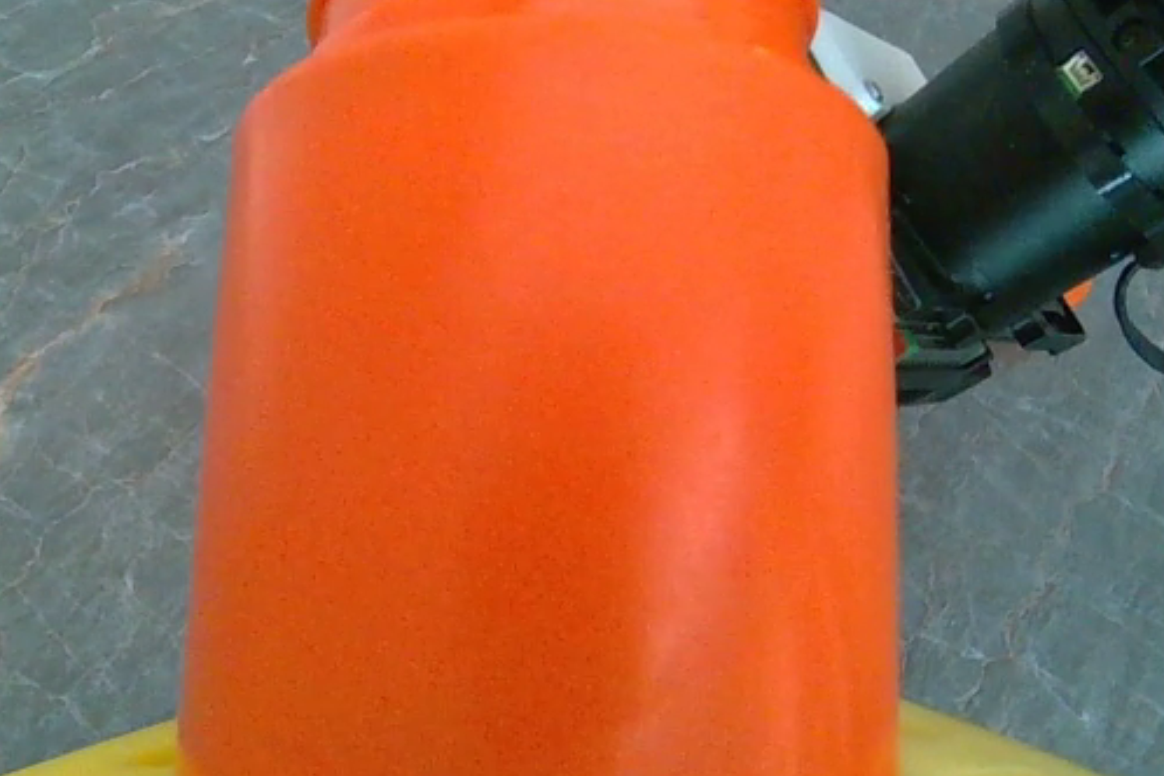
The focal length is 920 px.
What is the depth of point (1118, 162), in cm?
17.1
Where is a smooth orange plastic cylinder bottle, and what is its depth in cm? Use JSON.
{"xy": [538, 686], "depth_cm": 5.3}
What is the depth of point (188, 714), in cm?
6.3
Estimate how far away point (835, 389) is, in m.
0.060
